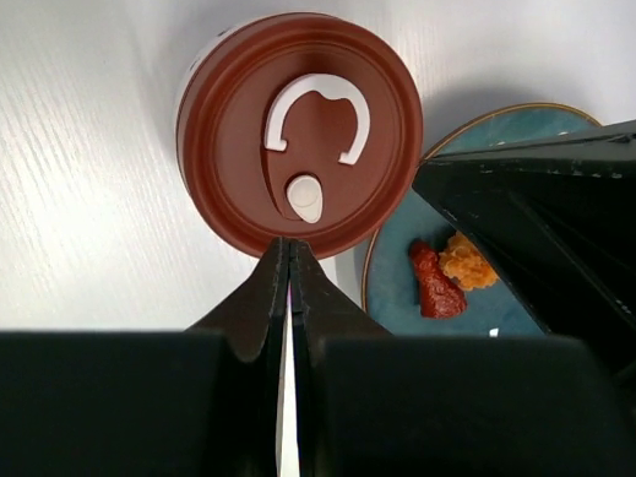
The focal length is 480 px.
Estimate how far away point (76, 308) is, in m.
0.27
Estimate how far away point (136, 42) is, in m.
0.23
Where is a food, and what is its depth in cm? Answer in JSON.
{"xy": [450, 270], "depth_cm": 30.6}
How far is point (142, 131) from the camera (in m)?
0.25
